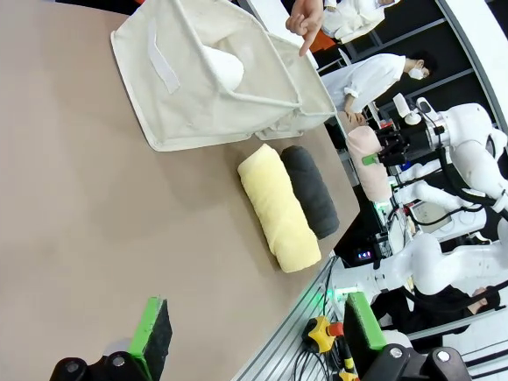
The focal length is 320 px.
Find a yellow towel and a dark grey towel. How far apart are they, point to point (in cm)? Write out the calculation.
Yellow towel: pixel (265, 179), depth ≈ 52.9 cm
Dark grey towel: pixel (310, 188), depth ≈ 66.2 cm
Offset in the image plane ≈ 10.0 cm
Depth offset = 66.2 − 52.9 = 13.3 cm
Total distance = √(offset in the image plane² + depth offset²) = √(10.0² + 13.3²) = 16.6 cm
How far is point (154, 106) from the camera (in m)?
0.392
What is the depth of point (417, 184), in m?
1.896
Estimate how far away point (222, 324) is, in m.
0.409
